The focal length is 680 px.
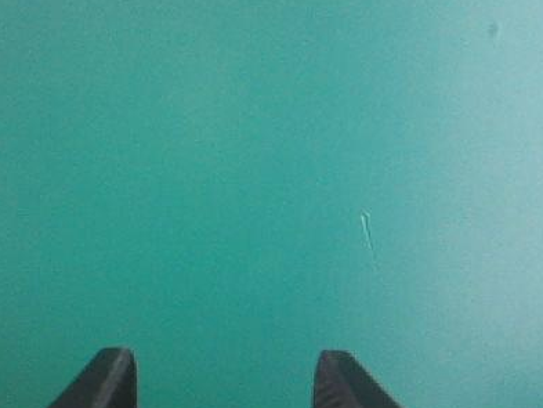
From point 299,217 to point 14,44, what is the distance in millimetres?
241

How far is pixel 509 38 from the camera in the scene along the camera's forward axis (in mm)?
273

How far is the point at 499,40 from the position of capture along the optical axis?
0.275 metres

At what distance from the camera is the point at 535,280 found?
248mm

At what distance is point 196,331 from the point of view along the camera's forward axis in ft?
1.012

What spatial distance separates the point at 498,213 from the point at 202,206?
13.3 centimetres

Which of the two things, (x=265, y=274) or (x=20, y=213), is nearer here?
(x=265, y=274)

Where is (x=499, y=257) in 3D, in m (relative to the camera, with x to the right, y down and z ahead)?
(0.082, 0.020, 0.255)

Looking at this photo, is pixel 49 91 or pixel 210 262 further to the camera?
pixel 49 91

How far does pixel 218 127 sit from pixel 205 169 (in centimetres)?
2.1

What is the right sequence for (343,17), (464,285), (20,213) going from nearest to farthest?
1. (464,285)
2. (343,17)
3. (20,213)

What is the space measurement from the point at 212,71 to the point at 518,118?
0.485 ft

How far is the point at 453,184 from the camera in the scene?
0.269 meters

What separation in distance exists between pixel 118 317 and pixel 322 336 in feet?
0.362

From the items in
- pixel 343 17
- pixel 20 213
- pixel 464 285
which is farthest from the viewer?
pixel 20 213

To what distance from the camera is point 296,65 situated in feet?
1.042

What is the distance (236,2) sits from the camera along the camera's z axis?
34.5 cm

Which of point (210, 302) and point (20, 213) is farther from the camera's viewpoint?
point (20, 213)

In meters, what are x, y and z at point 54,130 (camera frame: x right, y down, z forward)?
(-0.125, -0.042, 0.388)

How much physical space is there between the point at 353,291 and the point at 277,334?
0.038 meters

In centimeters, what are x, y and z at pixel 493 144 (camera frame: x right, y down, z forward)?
(8.3, -2.2, 26.6)

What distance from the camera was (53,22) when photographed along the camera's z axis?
0.412m

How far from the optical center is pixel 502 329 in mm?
249
